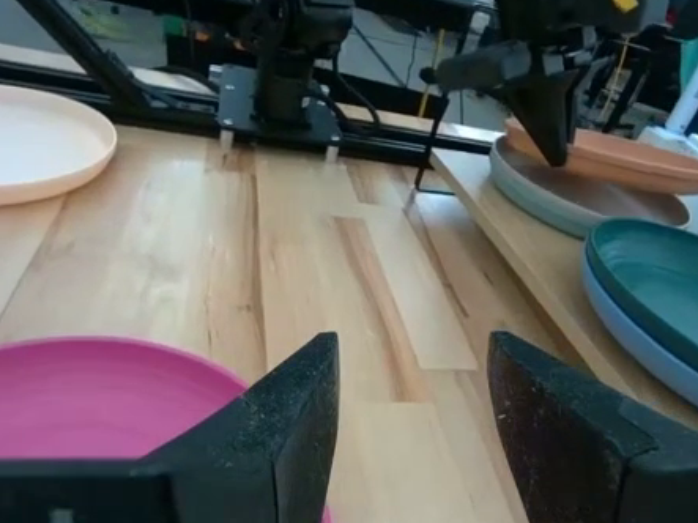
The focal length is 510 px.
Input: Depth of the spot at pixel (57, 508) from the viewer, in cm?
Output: Close to 3.6 cm.
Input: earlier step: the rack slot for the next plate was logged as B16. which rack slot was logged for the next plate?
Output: slot B16
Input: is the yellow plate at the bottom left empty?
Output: the plate at the bottom left is bright pink, not yellow.
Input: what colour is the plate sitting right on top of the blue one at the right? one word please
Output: green
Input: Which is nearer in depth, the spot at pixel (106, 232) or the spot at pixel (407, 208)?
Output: The spot at pixel (106, 232) is nearer the lens.
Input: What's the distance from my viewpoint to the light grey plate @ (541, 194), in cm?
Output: I'd estimate 39.4 cm.
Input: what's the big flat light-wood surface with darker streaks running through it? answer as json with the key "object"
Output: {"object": "table"}
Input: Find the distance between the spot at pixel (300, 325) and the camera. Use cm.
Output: It's roughly 31.3 cm from the lens.
